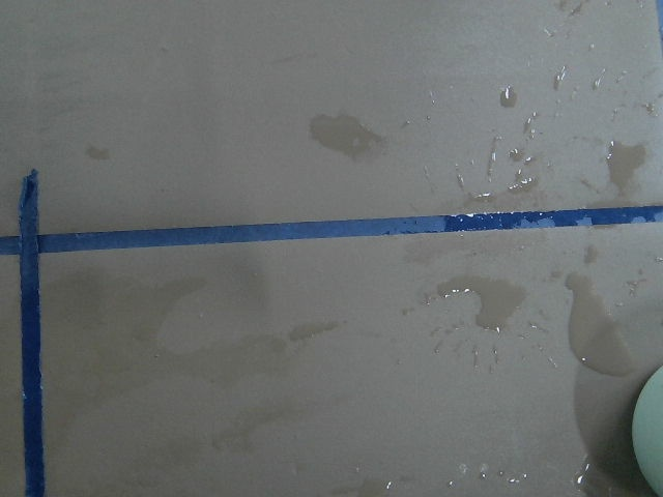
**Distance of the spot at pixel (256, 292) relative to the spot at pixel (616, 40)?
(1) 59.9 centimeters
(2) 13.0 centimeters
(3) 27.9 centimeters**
3

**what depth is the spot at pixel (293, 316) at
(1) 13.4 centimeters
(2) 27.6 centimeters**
2

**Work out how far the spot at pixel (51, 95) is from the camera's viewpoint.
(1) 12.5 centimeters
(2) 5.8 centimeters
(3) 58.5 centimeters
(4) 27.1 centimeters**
4

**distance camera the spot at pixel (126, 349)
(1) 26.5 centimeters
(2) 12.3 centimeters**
1

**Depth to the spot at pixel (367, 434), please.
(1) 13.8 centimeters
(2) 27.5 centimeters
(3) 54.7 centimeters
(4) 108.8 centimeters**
2

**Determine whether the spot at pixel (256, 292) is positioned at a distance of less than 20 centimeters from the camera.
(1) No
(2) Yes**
1

